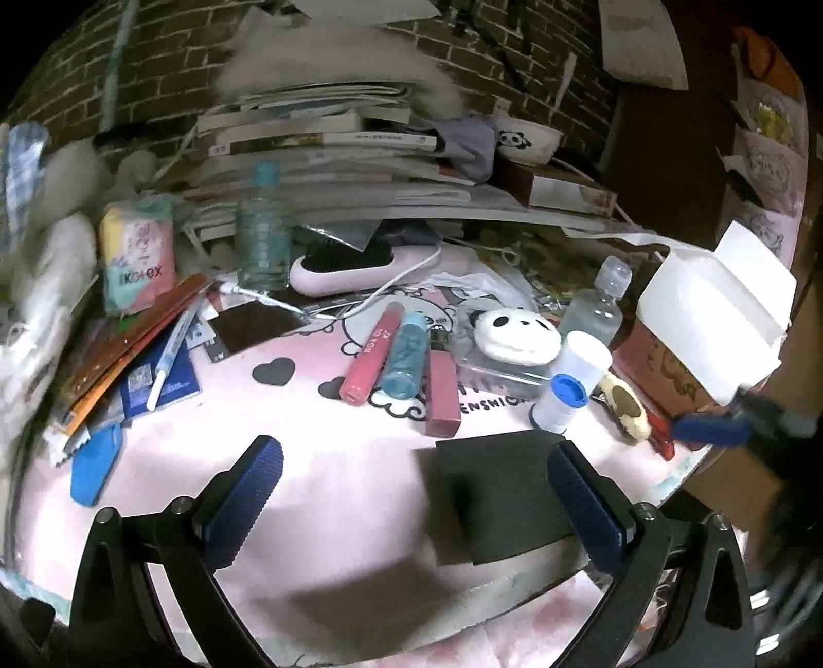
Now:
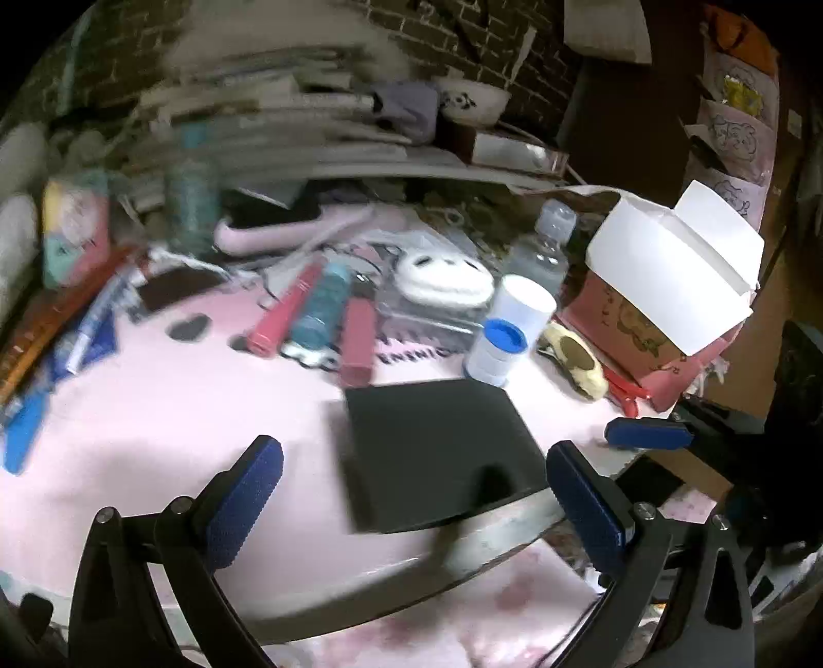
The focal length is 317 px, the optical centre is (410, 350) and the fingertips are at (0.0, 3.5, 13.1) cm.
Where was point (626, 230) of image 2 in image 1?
[672, 284]
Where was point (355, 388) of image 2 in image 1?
[445, 439]
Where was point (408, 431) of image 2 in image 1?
[493, 478]
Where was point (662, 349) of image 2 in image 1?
[698, 393]
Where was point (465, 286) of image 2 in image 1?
[539, 347]
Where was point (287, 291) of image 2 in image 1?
[369, 339]
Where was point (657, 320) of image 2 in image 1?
[693, 370]
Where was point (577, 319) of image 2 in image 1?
[625, 362]
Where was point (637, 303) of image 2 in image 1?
[677, 353]
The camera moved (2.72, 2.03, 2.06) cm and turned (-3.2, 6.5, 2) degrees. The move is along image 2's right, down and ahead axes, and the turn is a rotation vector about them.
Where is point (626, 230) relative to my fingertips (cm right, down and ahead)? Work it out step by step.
Match in image 1: (672, 284)
Lens distortion: too large to triangulate
Depth ≈ 19.5 cm
Right of the camera ≈ 17.0 cm
Down from the camera ≈ -9.5 cm
From the fingertips = (right, down, depth) − fingertips = (17.0, -9.5, 19.5) − (0.0, 3.5, 13.1) = (17.0, -13.0, 6.4) cm
If I closed now, would that point be between the fingertips? no
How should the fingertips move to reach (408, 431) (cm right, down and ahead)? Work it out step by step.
Match in image 1: (493, 478)
Lens distortion: too large to triangulate
Depth ≈ 13.2 cm
Right of the camera = (x − centre x) × depth ÷ focal length = (408 − 410) × 13.2 ÷ 317 = -0.1 cm
Down from the camera = (y − centre y) × depth ÷ focal length = (431 − 350) × 13.2 ÷ 317 = 3.4 cm
From the fingertips = (right, down, depth) − fingertips = (-0.1, 3.4, 13.2) − (0.0, 3.5, 13.1) = (-0.1, -0.1, 0.1) cm
If I closed now, would that point be between the fingertips? yes
